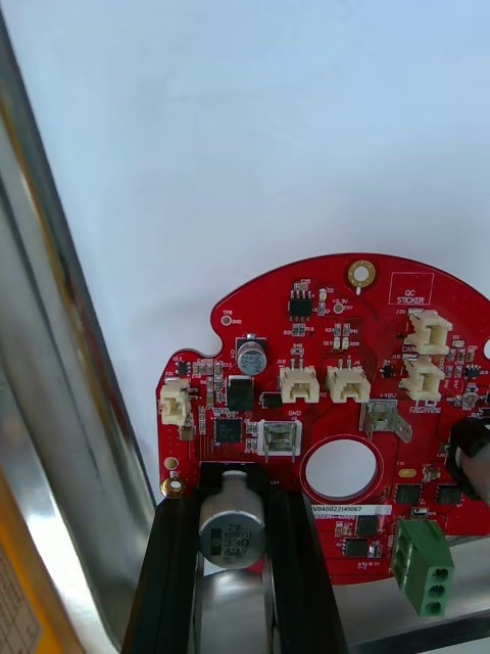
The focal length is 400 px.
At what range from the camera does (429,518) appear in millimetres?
122

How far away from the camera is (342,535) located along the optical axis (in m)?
0.124

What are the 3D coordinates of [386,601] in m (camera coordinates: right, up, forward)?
(0.052, -0.098, 0.137)

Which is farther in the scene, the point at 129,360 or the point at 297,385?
the point at 129,360

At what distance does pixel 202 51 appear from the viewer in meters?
0.107

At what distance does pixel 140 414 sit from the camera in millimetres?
134

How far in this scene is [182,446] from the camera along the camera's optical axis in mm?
114

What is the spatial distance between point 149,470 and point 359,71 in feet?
0.464

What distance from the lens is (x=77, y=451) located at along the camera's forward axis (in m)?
0.118

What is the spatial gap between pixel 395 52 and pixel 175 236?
0.081m

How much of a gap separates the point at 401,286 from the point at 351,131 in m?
0.048

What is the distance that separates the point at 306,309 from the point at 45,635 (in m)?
0.158

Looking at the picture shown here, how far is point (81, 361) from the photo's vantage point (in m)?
0.120

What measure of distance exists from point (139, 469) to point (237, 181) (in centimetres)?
10.0

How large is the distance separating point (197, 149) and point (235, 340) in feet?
0.181

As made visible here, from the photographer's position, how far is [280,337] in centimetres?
10.7

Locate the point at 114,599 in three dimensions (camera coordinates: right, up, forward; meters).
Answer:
(-0.039, -0.090, 0.127)

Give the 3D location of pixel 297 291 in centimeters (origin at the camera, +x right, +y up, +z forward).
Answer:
(1.6, 0.7, 10.4)

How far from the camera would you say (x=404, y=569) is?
124mm
